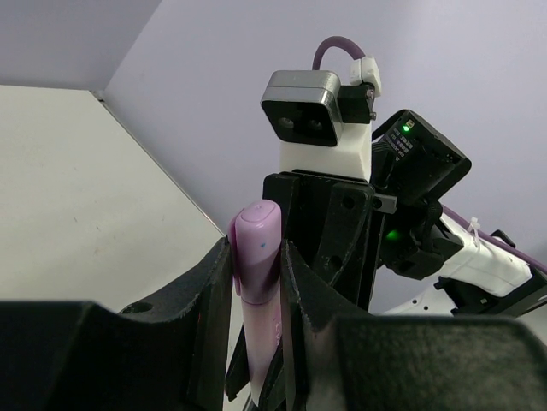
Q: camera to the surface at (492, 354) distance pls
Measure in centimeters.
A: Around 3.1 centimeters
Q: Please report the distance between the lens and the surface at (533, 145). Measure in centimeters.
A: Around 65.5 centimeters
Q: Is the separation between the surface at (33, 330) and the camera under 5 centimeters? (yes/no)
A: Yes
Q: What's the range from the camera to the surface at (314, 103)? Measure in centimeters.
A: Around 17.3 centimeters
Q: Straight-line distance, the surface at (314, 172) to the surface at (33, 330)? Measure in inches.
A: Around 7.7 inches
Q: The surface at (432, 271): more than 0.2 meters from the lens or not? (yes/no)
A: Yes
